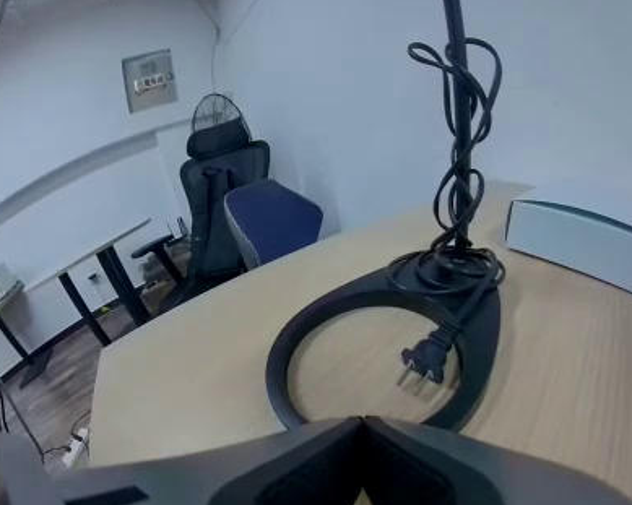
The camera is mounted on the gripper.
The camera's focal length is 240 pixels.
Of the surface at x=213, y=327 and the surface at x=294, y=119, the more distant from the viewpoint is the surface at x=294, y=119.
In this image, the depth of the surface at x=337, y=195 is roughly 58 in.
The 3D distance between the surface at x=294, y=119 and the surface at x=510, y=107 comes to 50 in.
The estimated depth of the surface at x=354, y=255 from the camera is 12 in.
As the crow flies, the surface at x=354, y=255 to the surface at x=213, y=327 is 7 in.
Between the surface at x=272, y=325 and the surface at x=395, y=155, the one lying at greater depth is the surface at x=395, y=155.
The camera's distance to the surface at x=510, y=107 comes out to 22 in.
